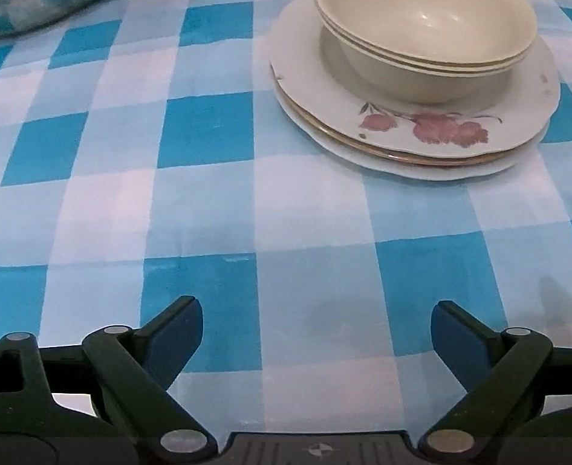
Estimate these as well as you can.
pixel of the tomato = Not in the image.
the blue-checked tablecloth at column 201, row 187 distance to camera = 9.2 inches.
